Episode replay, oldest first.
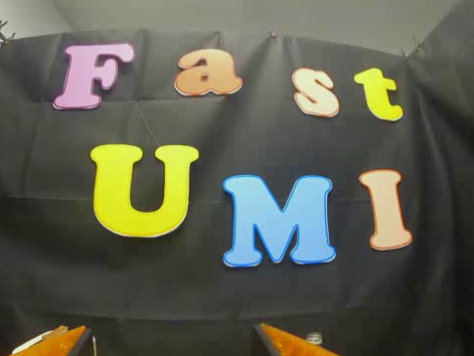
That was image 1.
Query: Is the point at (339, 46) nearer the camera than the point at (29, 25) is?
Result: Yes.
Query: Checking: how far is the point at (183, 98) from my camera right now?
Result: Roughly 98.1 cm.
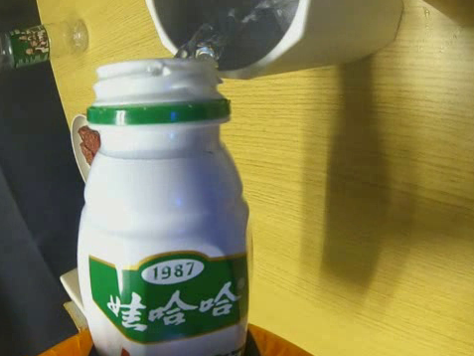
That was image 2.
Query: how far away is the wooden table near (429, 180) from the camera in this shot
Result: About 18.1 cm from the camera.
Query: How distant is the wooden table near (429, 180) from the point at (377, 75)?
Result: That's roughly 8.2 cm.
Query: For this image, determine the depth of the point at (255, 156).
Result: Maybe 26.9 cm.
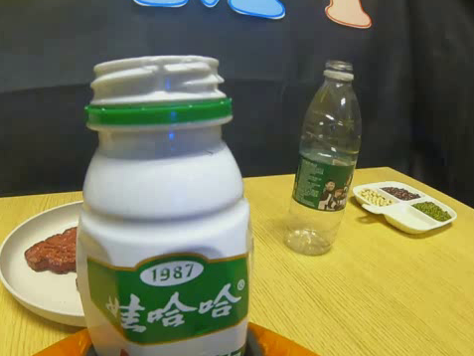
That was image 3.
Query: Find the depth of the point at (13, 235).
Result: Roughly 26.0 cm.
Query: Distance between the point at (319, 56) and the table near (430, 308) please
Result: I get 64.1 cm.
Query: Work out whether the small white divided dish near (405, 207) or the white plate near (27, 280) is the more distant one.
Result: The small white divided dish is further.
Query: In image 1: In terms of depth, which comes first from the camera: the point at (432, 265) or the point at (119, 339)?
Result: Closer: the point at (119, 339)
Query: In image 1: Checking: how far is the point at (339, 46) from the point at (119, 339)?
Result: Roughly 142.0 cm in a straight line.
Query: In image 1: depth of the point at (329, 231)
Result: Close to 90.1 cm.
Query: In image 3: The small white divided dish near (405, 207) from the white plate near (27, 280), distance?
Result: Close to 49.3 cm.
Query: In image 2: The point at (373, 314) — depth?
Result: It's roughly 24.2 cm from the lens.
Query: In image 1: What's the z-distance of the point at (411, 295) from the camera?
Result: 86.7 cm or so.
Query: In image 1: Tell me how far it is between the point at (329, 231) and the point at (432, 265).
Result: My estimate is 42.5 cm.
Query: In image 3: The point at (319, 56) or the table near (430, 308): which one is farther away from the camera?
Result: The point at (319, 56) is more distant.
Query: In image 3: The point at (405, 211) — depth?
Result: Its depth is about 42.7 cm.
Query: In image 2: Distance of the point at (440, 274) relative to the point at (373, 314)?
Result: Straight line: 8.1 cm.
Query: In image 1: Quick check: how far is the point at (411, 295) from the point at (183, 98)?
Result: Looks like 104.4 cm.
